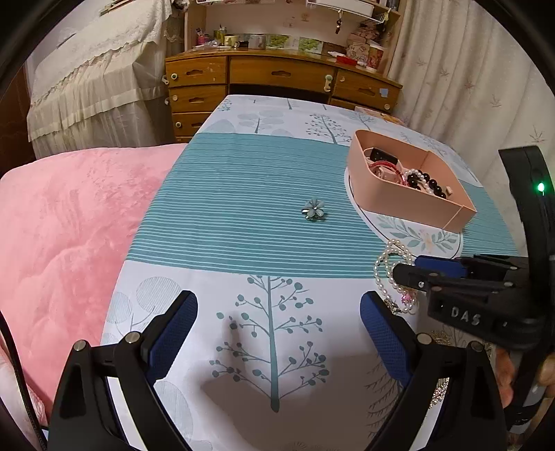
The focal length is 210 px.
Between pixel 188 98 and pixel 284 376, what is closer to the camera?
pixel 284 376

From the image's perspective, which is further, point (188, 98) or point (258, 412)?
point (188, 98)

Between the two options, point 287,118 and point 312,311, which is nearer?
point 312,311

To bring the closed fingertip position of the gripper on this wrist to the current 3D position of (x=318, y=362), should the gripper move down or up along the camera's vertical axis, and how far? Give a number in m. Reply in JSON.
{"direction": "down", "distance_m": 0.057}

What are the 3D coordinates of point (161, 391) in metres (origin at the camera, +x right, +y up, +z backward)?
(-0.082, -0.112, -0.106)

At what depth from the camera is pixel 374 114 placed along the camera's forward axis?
73.5 cm

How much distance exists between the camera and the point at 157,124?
0.957 meters

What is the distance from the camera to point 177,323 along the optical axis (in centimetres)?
8.7

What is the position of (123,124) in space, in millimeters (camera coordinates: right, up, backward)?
(-855, 622, -845)

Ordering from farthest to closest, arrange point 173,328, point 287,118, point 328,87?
point 328,87
point 287,118
point 173,328

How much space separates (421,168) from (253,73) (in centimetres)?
87.7

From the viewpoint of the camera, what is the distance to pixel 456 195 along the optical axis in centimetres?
22.9

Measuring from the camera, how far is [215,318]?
0.146 metres

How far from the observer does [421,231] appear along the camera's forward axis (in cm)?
21.9

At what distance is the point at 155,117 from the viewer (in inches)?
36.45

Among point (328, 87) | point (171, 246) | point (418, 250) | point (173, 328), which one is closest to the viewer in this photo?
point (173, 328)

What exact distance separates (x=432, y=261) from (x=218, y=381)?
0.208 metres

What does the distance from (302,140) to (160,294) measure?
0.926 ft

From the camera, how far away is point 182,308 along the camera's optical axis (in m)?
0.094

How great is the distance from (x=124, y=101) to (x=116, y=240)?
969 mm

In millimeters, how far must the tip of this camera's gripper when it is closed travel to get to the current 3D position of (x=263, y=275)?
42

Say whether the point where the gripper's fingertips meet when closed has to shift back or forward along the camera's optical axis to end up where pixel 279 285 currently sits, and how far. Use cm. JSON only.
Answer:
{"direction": "forward", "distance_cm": 3.7}

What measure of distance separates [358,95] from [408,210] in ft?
2.997

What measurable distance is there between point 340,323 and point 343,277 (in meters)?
0.041

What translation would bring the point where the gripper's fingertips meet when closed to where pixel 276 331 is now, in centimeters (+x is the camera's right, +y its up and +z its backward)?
(0.0, -3.6, -1.4)

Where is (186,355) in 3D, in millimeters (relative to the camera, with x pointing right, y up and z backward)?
(-65, -86, -126)

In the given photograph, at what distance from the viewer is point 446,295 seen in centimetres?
8.4
